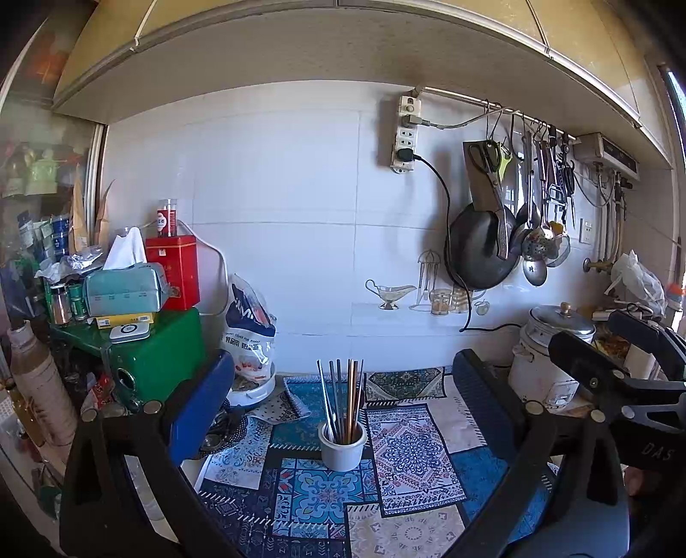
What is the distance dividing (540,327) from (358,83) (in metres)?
0.789

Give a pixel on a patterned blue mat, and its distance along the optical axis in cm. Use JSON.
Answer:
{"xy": [407, 451], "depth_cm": 48.2}

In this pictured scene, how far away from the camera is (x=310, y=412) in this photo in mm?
606

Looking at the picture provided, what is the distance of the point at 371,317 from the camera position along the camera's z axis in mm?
684

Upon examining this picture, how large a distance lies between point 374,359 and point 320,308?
0.211 m

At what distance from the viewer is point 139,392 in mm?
364

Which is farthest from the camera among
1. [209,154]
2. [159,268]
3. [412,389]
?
[412,389]

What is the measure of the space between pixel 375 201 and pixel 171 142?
608 mm

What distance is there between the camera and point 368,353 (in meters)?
0.707

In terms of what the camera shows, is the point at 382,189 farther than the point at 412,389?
No

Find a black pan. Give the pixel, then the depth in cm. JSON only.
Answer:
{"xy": [480, 253], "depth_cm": 57.1}

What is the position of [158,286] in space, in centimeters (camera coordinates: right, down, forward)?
(-40.3, 2.2, 47.0)

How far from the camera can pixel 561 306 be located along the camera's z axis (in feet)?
1.812

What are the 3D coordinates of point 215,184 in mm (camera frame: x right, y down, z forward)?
(-335, -239, 598)

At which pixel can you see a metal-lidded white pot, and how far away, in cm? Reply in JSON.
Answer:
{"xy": [531, 371], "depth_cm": 54.4}

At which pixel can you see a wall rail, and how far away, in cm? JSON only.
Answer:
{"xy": [490, 106], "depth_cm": 49.1}

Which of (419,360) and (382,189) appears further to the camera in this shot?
(419,360)

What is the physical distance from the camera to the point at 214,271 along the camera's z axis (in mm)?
648

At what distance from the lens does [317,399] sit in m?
0.666

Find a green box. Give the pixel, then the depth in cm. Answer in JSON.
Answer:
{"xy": [159, 352], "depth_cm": 43.7}

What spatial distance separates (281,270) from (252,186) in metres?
0.227

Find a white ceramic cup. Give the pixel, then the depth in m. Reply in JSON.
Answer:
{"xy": [342, 447], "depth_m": 0.407}

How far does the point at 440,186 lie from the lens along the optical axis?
0.609m
